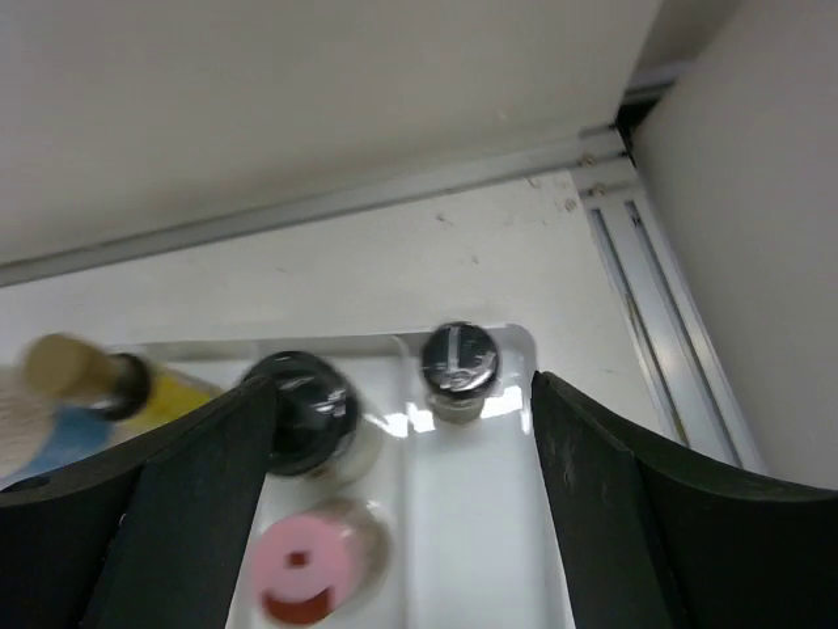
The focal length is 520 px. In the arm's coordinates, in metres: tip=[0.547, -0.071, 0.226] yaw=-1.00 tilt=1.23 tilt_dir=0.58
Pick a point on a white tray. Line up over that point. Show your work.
White tray: pixel (458, 492)
Where the gripper would land: (430, 455)
Offset right in the picture ≈ 0.018 m
Offset up in the picture ≈ -0.024 m
Picture right, in the arm's axes = (cos(yaw), sin(yaw)) = (cos(-1.00), sin(-1.00)) = (0.540, -0.841)
Picture up, in the arm's axes = (-sin(yaw), cos(yaw)) = (0.841, 0.540)
Move = offset right · picture right + offset up · picture up = 0.018 · (0.540, -0.841) + (-0.024) · (0.841, 0.540) = (-0.010, -0.028) m
New position = tip + move = (0.547, -0.071) + (-0.010, -0.028) = (0.537, -0.099) m
Length of the move = √((-0.010)² + (-0.028)²) = 0.030 m
Lined up to begin with (within 0.02 m)? 0.030 ≥ 0.02, so no
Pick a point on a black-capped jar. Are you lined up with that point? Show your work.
Black-capped jar: pixel (461, 357)
Where the gripper would land: (430, 455)
Offset right in the picture ≈ 0.020 m
Offset up in the picture ≈ 0.039 m
Picture right, in the arm's axes = (cos(yaw), sin(yaw)) = (cos(-1.00), sin(-1.00)) = (0.540, -0.841)
Picture up, in the arm's axes = (-sin(yaw), cos(yaw)) = (0.841, 0.540)
Move = offset right · picture right + offset up · picture up = 0.020 · (0.540, -0.841) + 0.039 · (0.841, 0.540) = (0.044, 0.004) m
New position = tip + move = (0.547, -0.071) + (0.044, 0.004) = (0.591, -0.067) m
Length of the move = √(0.044² + 0.004²) = 0.044 m
Lined up (within 0.02 m)? 0.044 ≥ 0.02, so no
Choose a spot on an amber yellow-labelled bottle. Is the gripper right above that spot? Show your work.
Amber yellow-labelled bottle: pixel (123, 387)
Where the gripper would land: (430, 455)
Offset right in the picture ≈ -0.145 m
Offset up in the picture ≈ 0.023 m
Picture right, in the arm's axes = (cos(yaw), sin(yaw)) = (cos(-1.00), sin(-1.00)) = (0.540, -0.841)
Picture up, in the arm's axes = (-sin(yaw), cos(yaw)) = (0.841, 0.540)
Move = offset right · picture right + offset up · picture up = -0.145 · (0.540, -0.841) + 0.023 · (0.841, 0.540) = (-0.059, 0.134) m
New position = tip + move = (0.547, -0.071) + (-0.059, 0.134) = (0.488, 0.063) m
Length of the move = √((-0.059)² + 0.134²) = 0.146 m
Lined up (within 0.02 m)? 0.146 ≥ 0.02, so no
